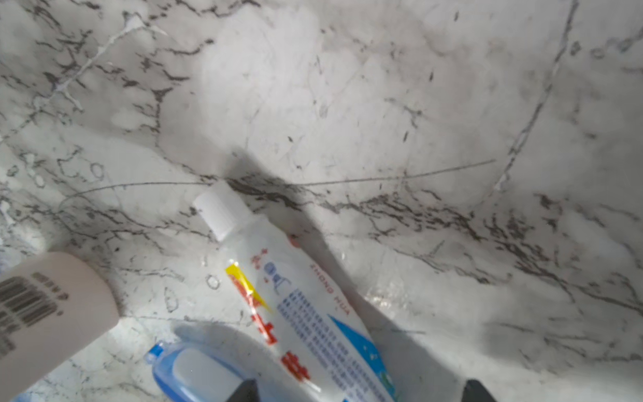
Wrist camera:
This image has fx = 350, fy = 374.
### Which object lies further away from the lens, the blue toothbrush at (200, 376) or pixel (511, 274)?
blue toothbrush at (200, 376)

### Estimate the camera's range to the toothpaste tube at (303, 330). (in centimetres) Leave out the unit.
10.0

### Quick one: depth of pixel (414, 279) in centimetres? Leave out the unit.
10.4

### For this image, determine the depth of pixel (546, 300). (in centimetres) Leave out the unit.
9.2

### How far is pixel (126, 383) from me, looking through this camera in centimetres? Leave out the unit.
16.7

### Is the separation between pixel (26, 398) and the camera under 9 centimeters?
no

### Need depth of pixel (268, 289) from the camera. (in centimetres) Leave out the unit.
10.0

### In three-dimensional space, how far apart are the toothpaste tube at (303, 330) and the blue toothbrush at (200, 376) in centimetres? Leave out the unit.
5.5

